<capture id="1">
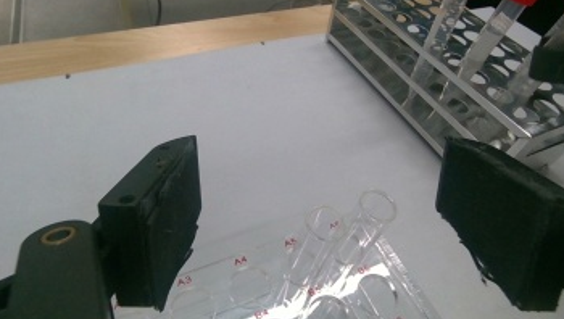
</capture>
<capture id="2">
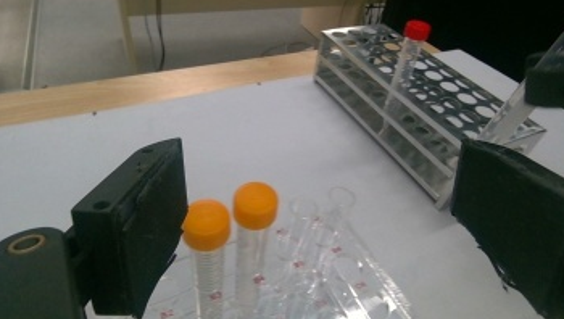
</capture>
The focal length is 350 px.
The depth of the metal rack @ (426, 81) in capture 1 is 297 mm.
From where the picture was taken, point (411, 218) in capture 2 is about 319 mm away.
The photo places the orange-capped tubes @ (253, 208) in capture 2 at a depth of 154 mm.
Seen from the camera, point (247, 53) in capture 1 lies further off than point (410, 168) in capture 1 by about 80 mm.
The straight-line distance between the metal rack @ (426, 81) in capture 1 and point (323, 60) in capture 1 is 124 mm.
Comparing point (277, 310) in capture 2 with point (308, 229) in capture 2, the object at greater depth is point (308, 229) in capture 2.
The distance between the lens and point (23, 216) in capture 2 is 273 mm.
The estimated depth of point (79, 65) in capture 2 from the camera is 1718 mm.
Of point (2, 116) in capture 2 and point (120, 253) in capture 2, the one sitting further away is point (2, 116) in capture 2.
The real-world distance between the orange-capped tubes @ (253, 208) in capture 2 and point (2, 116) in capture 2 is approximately 382 mm.
